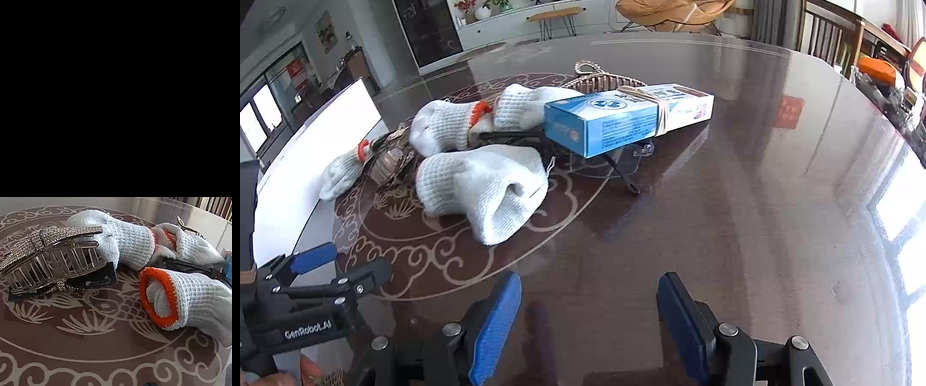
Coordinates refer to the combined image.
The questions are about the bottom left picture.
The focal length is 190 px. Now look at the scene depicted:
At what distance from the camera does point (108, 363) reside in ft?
0.412

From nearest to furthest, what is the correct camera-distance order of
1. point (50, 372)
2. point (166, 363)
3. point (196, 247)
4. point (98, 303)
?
point (50, 372)
point (166, 363)
point (98, 303)
point (196, 247)

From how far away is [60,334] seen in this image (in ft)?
0.434

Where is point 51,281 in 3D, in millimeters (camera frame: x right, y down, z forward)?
(-50, -8, 147)

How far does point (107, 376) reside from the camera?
0.387 ft

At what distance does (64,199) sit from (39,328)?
0.308m

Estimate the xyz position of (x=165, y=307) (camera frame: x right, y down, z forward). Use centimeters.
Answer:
(3.8, 1.1, 14.6)

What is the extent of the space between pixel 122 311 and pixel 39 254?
0.080 meters

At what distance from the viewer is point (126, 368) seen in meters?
0.126

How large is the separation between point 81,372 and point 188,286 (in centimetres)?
9.8

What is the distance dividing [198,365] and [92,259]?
11.7cm

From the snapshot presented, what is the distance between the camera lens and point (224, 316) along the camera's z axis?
0.469 feet

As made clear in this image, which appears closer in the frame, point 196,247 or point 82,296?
point 82,296

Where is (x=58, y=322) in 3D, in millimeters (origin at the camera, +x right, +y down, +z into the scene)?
(-43, 23, 140)

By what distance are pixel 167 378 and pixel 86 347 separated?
0.063 m

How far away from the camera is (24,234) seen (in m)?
0.225

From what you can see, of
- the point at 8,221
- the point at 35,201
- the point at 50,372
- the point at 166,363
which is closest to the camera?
the point at 50,372

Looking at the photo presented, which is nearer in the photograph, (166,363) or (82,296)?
(166,363)

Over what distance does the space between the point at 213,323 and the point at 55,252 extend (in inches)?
5.34

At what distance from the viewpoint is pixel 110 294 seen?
0.173m

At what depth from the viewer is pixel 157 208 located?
42.3 centimetres

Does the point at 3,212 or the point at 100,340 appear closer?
the point at 100,340

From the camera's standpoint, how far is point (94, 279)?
0.153 metres
